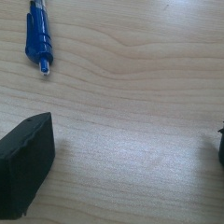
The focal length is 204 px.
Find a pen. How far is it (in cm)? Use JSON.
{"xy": [37, 36], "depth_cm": 12.8}
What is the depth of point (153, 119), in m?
0.112
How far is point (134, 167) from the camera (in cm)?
10.0
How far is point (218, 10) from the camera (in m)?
0.154
